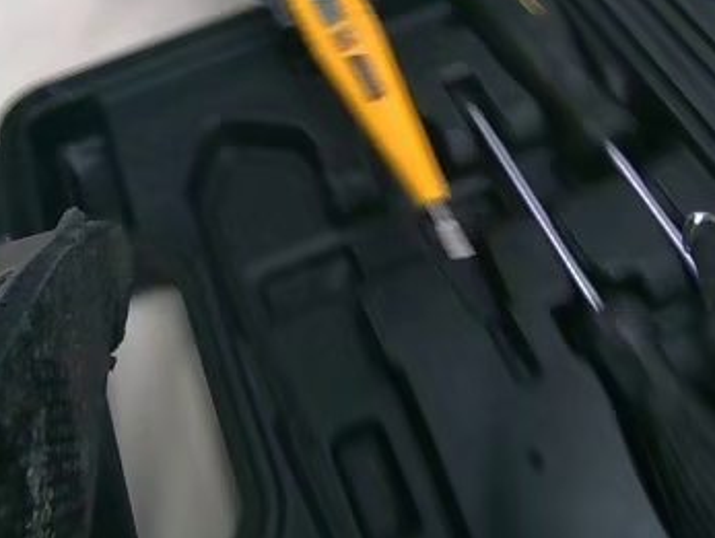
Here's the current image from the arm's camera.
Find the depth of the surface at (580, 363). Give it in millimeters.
199 millimeters
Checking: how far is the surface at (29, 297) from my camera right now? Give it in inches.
2.8 inches
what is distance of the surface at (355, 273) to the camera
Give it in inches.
9.0 inches
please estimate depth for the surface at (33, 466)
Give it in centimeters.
7.0 centimeters
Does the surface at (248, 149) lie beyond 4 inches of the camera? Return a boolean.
True
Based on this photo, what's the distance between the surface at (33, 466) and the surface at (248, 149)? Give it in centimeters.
18.9 centimeters
